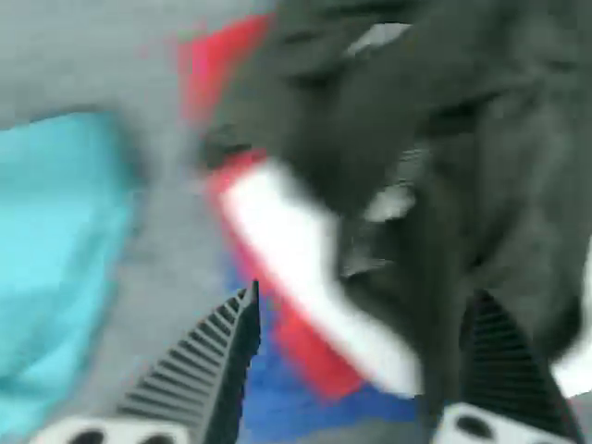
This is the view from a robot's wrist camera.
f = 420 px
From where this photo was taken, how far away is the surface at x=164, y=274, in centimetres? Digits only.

23.1

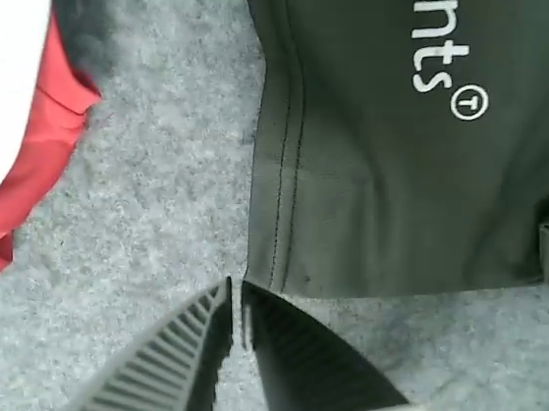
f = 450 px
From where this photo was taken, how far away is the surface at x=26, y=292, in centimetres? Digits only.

17.2

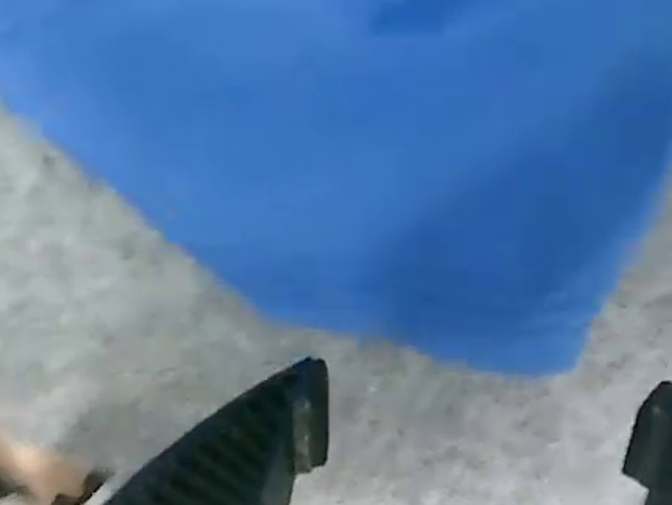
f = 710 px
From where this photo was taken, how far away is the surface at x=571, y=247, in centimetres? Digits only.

13.3

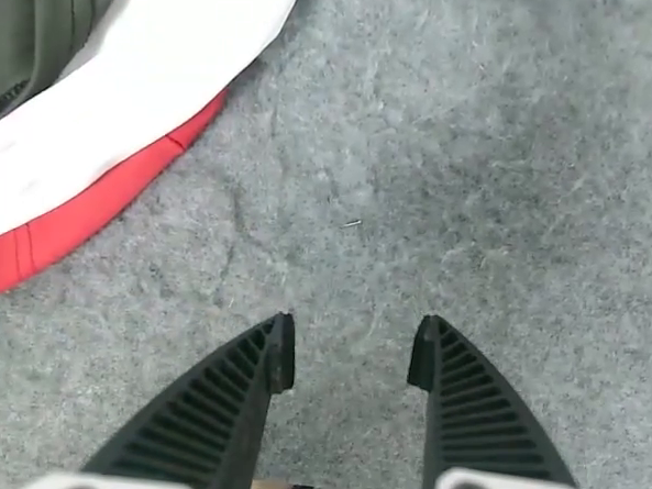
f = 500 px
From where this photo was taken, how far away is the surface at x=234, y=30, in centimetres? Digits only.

21.3

